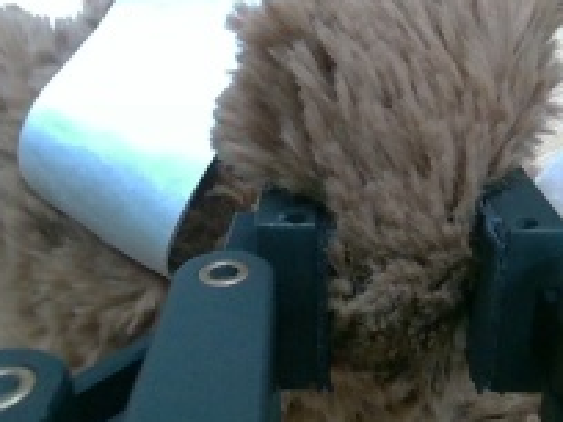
Q: Tell me the distance from the viewpoint to the spot at (379, 266). Answer in cm. Digits only.
A: 9.0
Q: What depth does the camera see the spot at (277, 122) at in cm? Digits only.
A: 9.4
Q: Please estimate how far the spot at (556, 332) lies from the spot at (263, 92). Answer in cm. Digits only.
A: 5.5
Q: Give me the depth of the spot at (321, 166). Answer in cm. Digits only.
A: 9.0
Q: I want to know how far the spot at (266, 48) is from the camera. Answer in cm. Digits only.
A: 9.3
